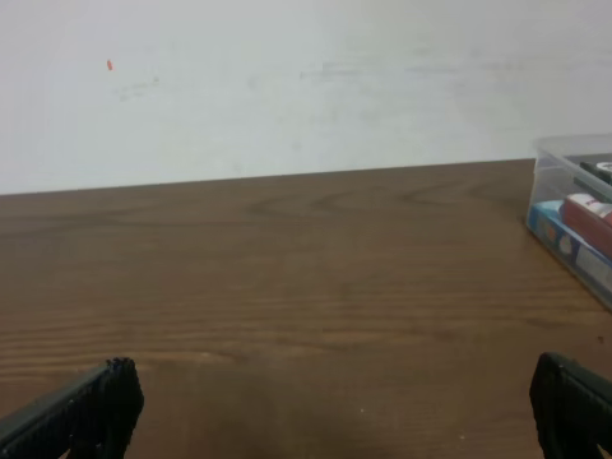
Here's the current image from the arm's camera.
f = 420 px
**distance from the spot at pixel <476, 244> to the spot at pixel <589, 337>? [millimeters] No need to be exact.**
147

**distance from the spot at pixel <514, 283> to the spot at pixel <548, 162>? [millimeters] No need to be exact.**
130

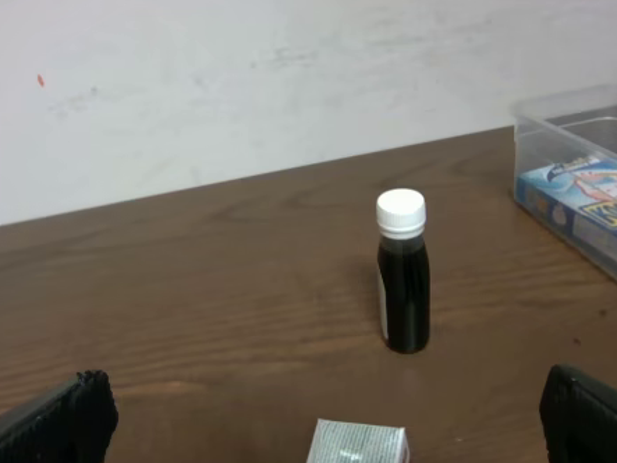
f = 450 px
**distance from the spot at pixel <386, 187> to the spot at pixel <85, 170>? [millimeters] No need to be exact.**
385

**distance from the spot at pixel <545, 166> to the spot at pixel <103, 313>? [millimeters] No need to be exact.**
420

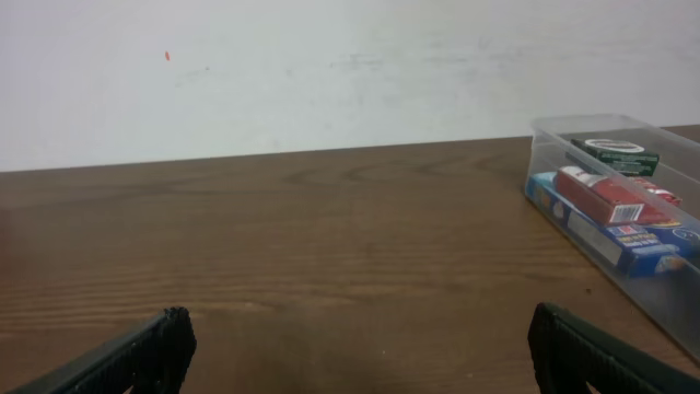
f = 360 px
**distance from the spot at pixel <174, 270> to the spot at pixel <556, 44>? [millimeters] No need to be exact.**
643

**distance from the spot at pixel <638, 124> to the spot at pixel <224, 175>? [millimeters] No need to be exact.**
559

